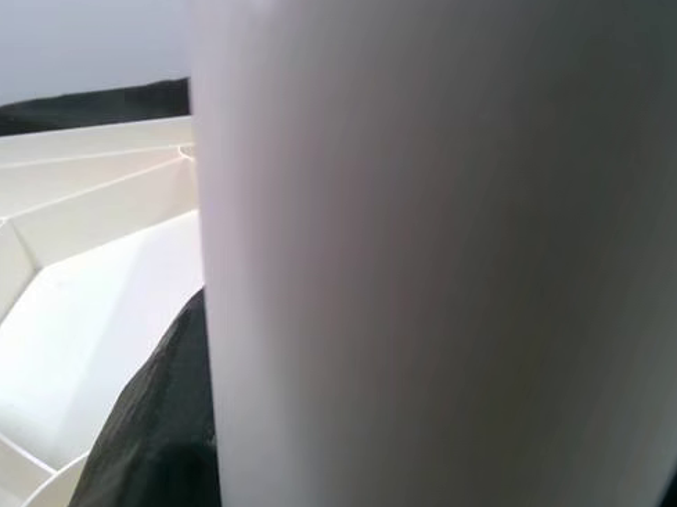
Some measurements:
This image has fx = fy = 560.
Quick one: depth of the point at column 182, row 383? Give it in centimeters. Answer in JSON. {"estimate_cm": 6.6}
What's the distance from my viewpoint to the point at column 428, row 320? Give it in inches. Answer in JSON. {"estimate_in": 2.1}
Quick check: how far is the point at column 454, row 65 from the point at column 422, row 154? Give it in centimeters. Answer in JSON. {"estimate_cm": 0.7}
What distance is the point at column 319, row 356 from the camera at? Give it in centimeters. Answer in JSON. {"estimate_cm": 5.6}
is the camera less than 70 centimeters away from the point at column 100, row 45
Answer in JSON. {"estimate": true}
